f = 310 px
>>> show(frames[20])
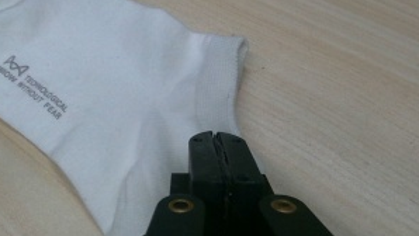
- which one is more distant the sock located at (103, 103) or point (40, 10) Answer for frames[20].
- point (40, 10)
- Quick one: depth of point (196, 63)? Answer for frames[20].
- 5.1in
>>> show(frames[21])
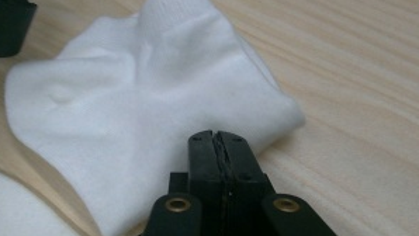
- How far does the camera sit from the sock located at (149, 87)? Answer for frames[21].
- 3.9in
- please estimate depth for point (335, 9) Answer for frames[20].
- 5.8in
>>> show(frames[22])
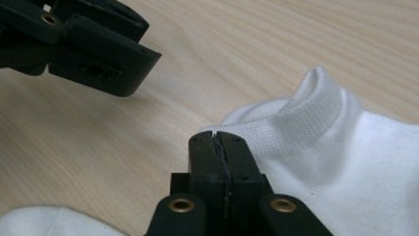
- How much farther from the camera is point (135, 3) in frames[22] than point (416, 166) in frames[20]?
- 3.6in
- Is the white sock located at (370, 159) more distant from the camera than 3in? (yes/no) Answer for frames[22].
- yes
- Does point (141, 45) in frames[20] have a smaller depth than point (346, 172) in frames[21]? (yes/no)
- no
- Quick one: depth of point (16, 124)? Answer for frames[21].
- 4.2in
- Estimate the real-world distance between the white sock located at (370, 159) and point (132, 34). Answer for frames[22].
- 4.7in
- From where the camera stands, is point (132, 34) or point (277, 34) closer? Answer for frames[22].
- point (132, 34)
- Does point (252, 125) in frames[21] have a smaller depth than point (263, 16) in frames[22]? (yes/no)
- yes
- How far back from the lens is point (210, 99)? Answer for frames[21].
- 3.8in
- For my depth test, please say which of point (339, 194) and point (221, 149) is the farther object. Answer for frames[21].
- point (339, 194)
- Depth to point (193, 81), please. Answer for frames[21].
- 3.9in
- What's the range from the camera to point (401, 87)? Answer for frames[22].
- 6.6in
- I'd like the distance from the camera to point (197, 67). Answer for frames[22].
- 6.9in
